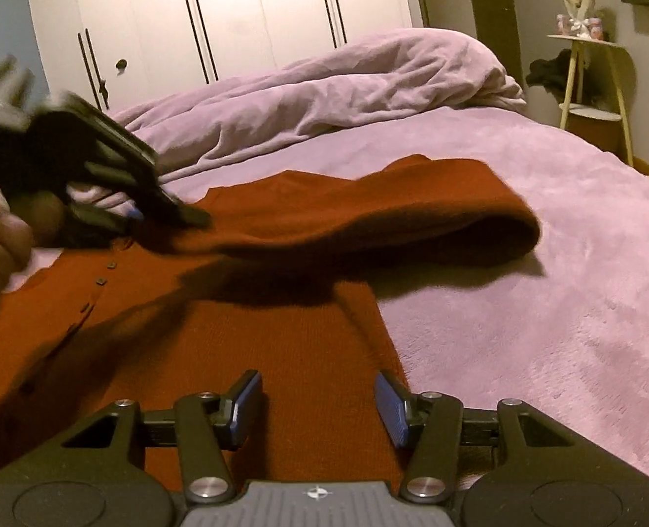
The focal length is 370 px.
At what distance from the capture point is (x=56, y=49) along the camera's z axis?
178.8 cm

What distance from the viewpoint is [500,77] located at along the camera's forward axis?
0.65 m

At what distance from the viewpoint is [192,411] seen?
83 mm

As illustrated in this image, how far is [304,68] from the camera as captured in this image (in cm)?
73.4

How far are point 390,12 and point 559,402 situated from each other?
7.646 feet

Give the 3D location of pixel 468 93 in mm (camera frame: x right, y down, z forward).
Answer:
(287, -344, 639)

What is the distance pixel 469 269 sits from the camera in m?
0.21

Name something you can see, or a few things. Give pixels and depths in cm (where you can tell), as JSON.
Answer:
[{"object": "lilac bed cover", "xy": [559, 280], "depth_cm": 19.4}, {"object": "rust-orange buttoned cardigan", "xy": [292, 334]}, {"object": "small side table", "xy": [594, 78], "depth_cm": 153.0}, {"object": "crumpled lilac duvet", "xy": [337, 88], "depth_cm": 65.9}]

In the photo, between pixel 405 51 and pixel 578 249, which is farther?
pixel 405 51

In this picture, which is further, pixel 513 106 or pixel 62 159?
pixel 513 106

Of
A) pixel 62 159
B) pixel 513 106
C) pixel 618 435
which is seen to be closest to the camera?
pixel 618 435

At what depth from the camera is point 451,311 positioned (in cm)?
19.0

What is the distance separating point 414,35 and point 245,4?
5.539ft

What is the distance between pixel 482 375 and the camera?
152 mm

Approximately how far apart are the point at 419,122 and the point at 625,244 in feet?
1.43

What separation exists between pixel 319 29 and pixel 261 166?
1840 millimetres

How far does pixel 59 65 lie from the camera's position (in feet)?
6.08

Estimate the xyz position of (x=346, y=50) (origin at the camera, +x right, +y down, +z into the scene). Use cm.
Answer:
(5.1, -48.0, 72.3)
